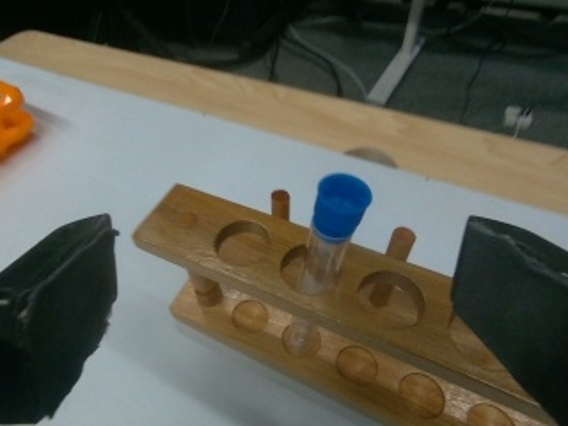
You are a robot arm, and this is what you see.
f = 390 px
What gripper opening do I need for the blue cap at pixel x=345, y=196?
1.3 cm.

